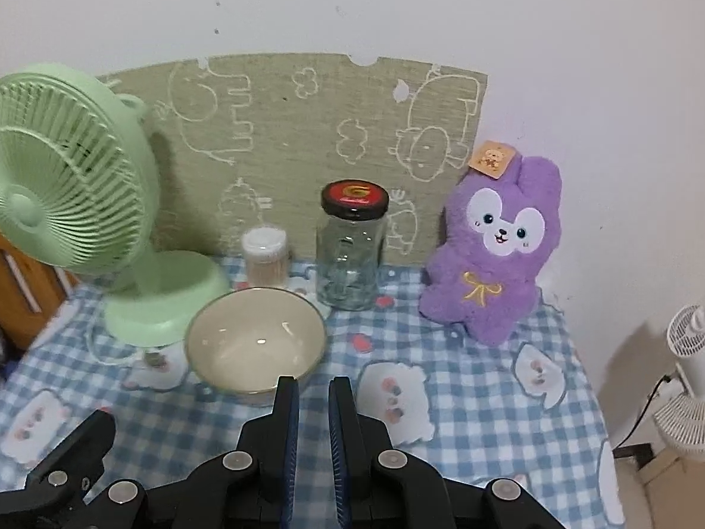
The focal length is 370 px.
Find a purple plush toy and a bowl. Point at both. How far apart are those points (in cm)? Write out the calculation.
Purple plush toy: at (504, 229), depth: about 33.8 cm
Bowl: at (252, 337), depth: about 35.7 cm
Offset in the image plane: about 27.9 cm
Depth offset = 35.7 - 33.8 = 1.9 cm
Straight-line distance = sqrt(offset in the image plane^2 + depth offset^2) = sqrt(27.9^2 + 1.9^2) = 28.0 cm
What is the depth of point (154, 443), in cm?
30.1
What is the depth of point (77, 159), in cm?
20.6
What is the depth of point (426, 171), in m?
0.403
